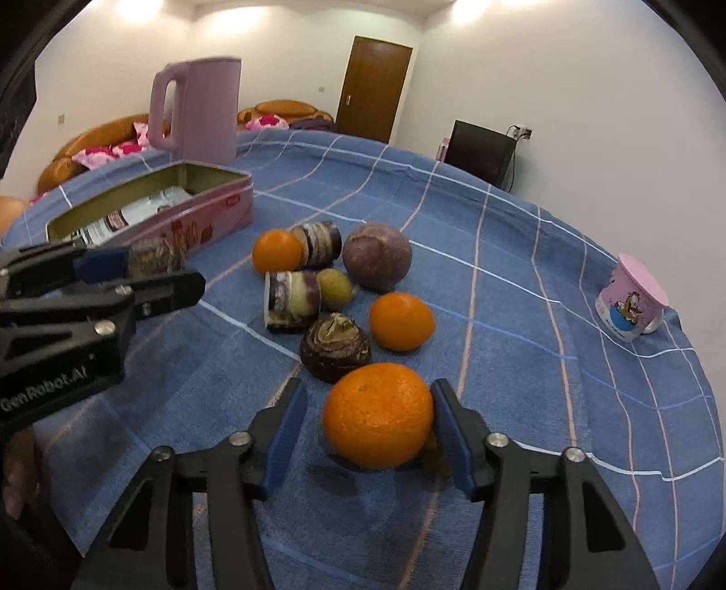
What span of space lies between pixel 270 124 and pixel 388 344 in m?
3.691

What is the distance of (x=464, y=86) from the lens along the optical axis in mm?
1794

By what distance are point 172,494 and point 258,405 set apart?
76 mm

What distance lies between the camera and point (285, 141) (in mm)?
432

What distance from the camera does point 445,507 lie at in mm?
101

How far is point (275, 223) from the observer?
0.260 meters

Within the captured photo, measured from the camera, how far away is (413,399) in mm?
99

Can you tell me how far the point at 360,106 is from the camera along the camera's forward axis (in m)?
3.406

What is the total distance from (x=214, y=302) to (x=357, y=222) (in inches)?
7.13

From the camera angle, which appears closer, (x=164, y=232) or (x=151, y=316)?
(x=151, y=316)

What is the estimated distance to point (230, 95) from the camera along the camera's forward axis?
0.335 meters

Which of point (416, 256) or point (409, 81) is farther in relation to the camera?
point (409, 81)

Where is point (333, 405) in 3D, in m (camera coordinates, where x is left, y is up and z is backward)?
(0.012, -0.035, -0.101)

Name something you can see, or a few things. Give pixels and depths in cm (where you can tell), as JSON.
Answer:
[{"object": "dark television", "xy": [481, 152], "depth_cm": 146.1}, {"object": "pink kettle", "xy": [200, 109], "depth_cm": 31.5}, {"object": "wooden door", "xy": [375, 89], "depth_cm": 322.7}, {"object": "brown sofa", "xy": [95, 141]}]

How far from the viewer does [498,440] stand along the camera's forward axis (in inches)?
2.79

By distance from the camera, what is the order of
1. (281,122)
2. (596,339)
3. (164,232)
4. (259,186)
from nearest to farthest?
(164,232) < (596,339) < (259,186) < (281,122)

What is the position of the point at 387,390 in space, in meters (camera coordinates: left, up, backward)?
(-0.008, -0.029, -0.100)

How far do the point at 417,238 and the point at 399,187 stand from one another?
5.35 inches
